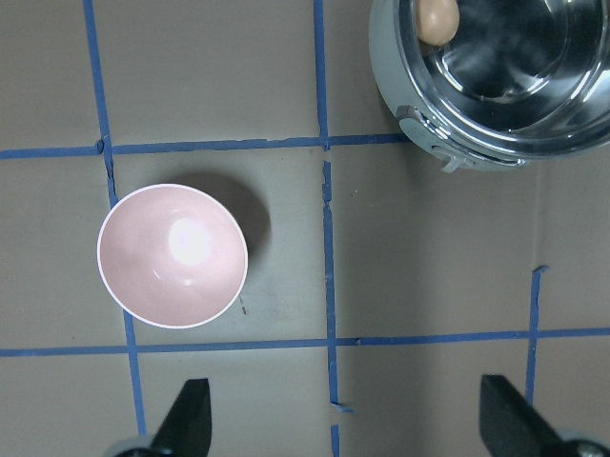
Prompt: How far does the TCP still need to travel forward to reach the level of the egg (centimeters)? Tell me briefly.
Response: 25.4 centimeters in the pointing direction.

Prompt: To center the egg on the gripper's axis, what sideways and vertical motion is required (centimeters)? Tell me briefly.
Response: 9.9 centimeters right and 21.8 centimeters up.

